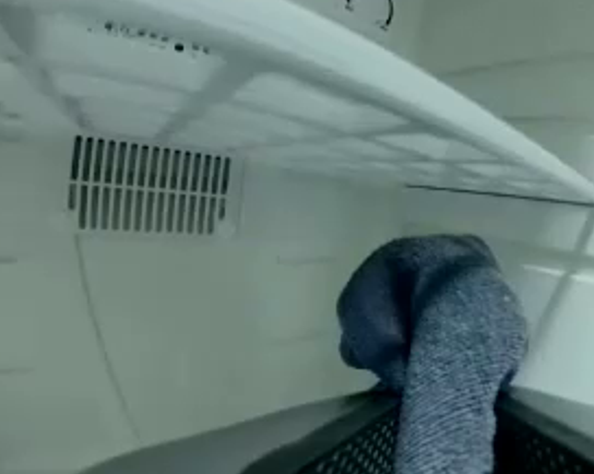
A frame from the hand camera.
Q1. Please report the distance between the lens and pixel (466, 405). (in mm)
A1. About 77 mm

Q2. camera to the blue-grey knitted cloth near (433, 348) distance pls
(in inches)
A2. About 3.3 in

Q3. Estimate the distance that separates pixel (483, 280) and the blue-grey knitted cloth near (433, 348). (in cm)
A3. About 2.6 cm

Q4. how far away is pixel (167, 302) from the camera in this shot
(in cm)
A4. About 21.1 cm

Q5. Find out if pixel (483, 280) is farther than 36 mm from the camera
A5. Yes

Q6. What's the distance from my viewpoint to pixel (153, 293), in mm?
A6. About 208 mm

